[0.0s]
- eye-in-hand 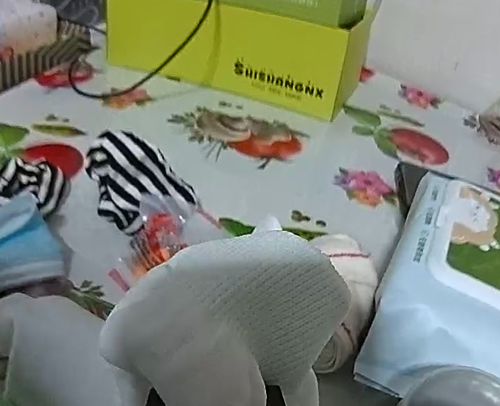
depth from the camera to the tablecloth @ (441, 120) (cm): 52.2
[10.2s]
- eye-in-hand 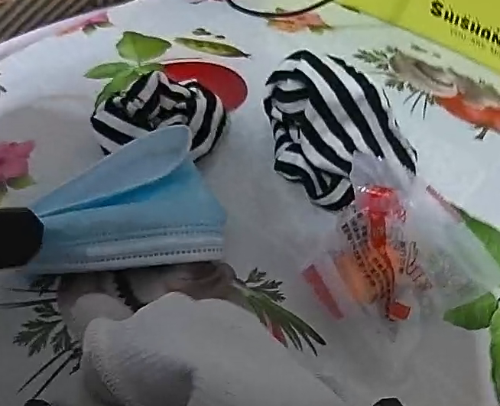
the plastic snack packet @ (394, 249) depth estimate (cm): 15.8
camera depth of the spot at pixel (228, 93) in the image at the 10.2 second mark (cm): 26.5
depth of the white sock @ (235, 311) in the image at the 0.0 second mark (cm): 10.7
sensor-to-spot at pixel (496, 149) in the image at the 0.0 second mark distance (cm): 49.2
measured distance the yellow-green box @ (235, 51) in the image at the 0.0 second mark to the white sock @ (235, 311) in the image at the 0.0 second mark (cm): 39.1
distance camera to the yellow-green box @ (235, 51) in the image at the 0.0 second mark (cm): 45.5
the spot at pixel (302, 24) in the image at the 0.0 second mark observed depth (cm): 41.2
